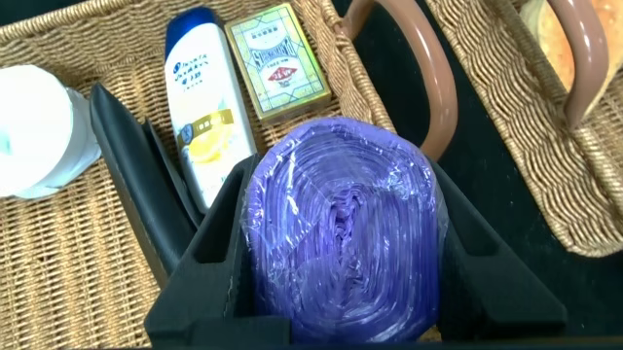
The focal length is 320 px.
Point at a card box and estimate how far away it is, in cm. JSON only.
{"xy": [277, 60], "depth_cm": 26.9}
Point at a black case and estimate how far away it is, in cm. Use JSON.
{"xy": [135, 166], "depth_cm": 19.7}
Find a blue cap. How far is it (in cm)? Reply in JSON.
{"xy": [191, 24], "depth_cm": 25.8}
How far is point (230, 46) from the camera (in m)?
0.279
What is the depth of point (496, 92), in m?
0.254
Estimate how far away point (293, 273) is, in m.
0.075
